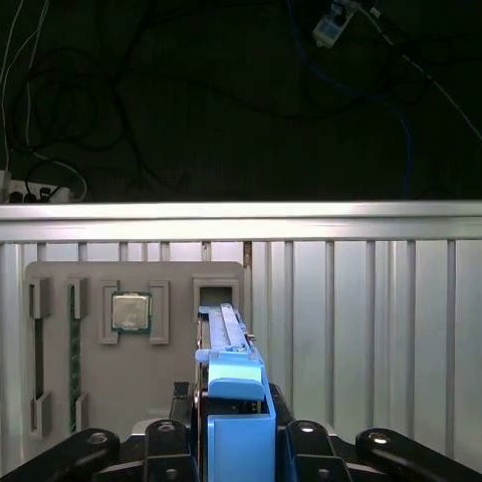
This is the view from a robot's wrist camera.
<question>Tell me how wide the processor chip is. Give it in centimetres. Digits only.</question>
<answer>3.5</answer>
